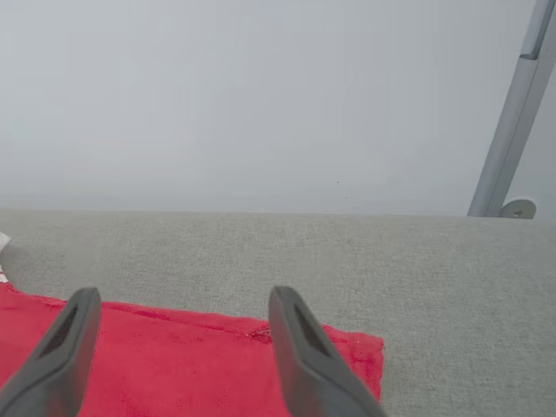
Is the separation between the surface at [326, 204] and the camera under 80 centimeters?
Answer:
yes
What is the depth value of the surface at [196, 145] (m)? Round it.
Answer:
The camera is 0.57 meters from the surface at [196, 145].
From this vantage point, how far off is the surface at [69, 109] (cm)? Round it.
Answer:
Maybe 54 centimeters.
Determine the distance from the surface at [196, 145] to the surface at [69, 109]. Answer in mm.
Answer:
Roughly 185 millimeters in a straight line.
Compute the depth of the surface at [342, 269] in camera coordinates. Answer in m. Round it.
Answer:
Close to 0.35 meters.
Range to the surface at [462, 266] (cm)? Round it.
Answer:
Somewhere near 37 centimeters.
